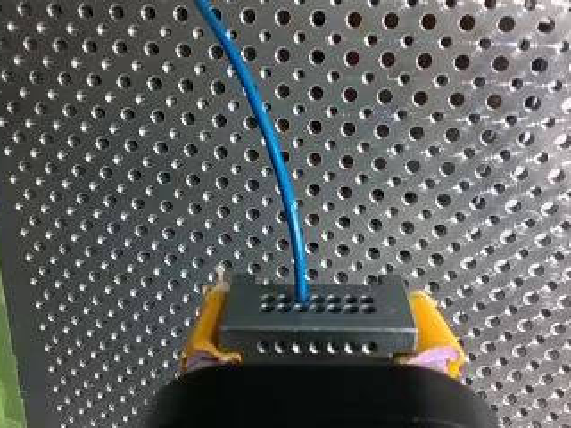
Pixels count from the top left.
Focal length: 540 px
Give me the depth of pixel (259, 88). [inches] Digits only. 12.7
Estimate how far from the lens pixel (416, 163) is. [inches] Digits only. 12.7
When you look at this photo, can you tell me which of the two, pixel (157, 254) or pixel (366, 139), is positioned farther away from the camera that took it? pixel (157, 254)
